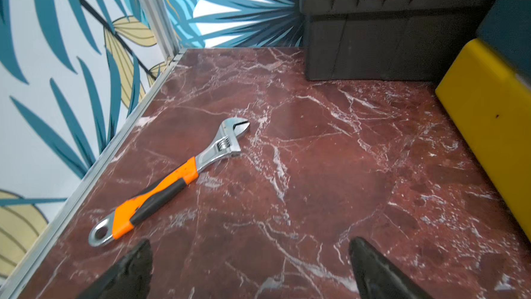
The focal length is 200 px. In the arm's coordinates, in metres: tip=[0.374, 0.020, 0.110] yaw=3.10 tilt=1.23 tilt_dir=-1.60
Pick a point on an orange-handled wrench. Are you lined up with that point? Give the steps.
Orange-handled wrench: at (168, 180)
Where the gripper would land if lowered straight down: (257, 285)
Gap right in the picture ~ -0.097 m
Gap up in the picture ~ 0.090 m
Picture right, in the arm's axes = (cos(yaw), sin(yaw)) = (cos(3.10), sin(3.10)) = (-0.999, 0.042)
Picture up, in the arm's axes = (-sin(yaw), cos(yaw)) = (-0.042, -0.999)
Move = gap right * picture right + gap up * picture up = -0.097 * (-0.999, 0.042) + 0.090 * (-0.042, -0.999) = (0.093, -0.094) m
Goal = tip + move = (0.374, 0.020) + (0.093, -0.094) = (0.467, -0.074) m
Length of the move = sqrt(0.093**2 + (-0.094)**2) = 0.132 m
Lined up (within 0.02 m)? 0.132 >= 0.02, so no
